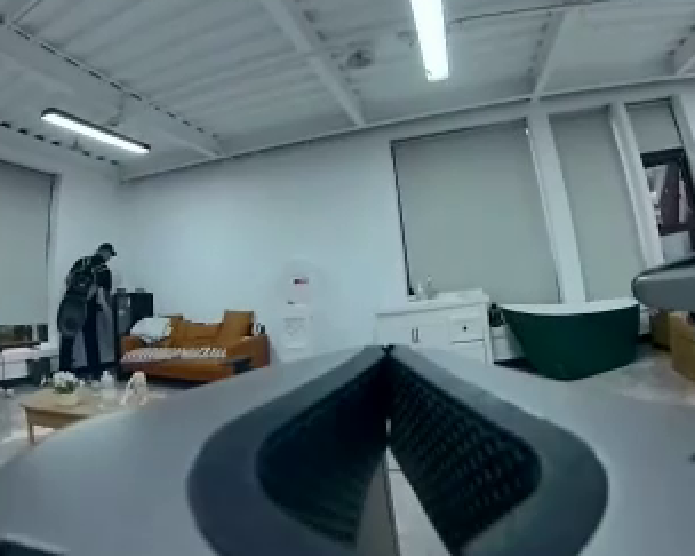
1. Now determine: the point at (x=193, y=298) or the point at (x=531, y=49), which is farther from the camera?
the point at (x=193, y=298)
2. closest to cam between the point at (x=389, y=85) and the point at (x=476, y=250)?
the point at (x=389, y=85)
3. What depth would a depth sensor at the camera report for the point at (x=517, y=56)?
8.0 feet
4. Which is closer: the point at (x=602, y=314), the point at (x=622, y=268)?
the point at (x=602, y=314)
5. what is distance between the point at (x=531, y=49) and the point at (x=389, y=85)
4.6 feet
